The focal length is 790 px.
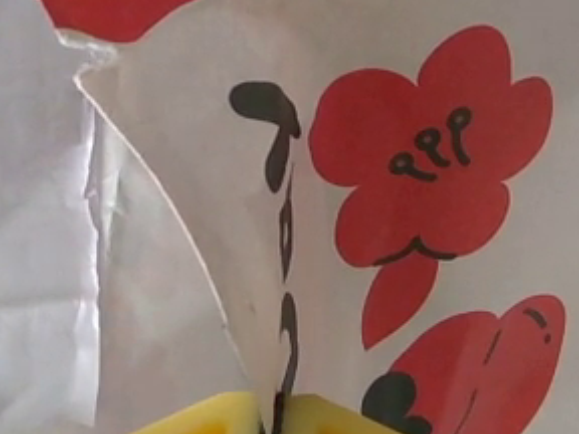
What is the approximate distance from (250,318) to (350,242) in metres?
0.028

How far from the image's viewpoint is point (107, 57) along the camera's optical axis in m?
0.071

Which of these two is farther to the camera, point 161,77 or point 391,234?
point 391,234

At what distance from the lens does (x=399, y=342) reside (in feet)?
0.416

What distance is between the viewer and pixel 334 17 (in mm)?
91

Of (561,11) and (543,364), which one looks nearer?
(561,11)

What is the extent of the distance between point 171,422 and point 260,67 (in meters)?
0.038

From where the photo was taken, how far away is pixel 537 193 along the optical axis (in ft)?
0.422

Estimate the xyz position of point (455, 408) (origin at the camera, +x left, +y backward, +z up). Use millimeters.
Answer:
(-30, -146, -34)

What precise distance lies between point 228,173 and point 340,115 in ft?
0.071

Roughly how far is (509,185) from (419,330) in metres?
0.027

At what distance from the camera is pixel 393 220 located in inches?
4.42

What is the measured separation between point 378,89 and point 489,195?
32 millimetres

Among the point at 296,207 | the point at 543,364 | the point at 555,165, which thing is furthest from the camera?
the point at 543,364

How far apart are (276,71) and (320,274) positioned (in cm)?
3.2

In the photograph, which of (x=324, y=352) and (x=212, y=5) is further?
(x=324, y=352)

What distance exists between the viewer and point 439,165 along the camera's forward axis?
0.113m

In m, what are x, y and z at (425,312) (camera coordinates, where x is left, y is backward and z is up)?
(-0.021, -0.127, -0.015)

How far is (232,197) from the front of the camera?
0.083 m

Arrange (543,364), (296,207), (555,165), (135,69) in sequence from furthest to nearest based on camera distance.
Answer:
(543,364) > (555,165) > (296,207) > (135,69)

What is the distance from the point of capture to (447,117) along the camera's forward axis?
0.109m

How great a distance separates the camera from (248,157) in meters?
0.084

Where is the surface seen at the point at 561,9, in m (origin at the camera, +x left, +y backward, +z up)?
(-0.039, -0.113, 0.030)
